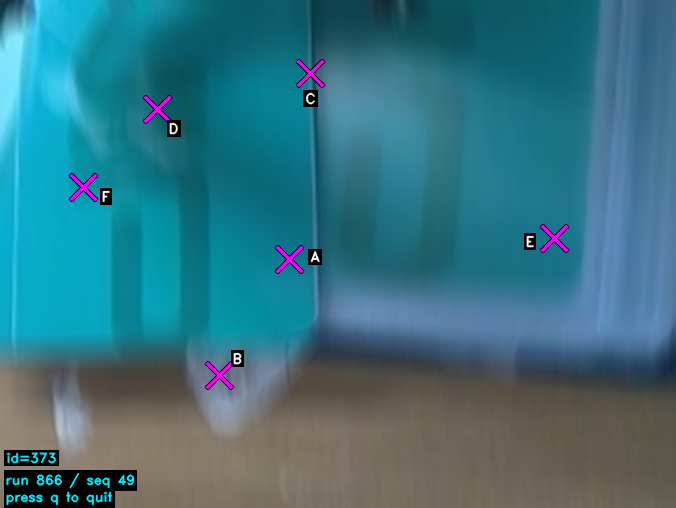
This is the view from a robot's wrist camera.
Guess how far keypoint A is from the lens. 9.6 cm.
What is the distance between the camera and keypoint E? 9.1 cm.
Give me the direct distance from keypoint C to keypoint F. 3.2 cm.
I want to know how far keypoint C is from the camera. 9.8 cm.
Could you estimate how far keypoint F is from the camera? 10.4 cm.
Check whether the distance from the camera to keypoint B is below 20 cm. Yes.
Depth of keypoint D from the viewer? 10.2 cm.
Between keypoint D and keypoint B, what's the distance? 3.6 cm.
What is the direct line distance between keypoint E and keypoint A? 2.9 cm.
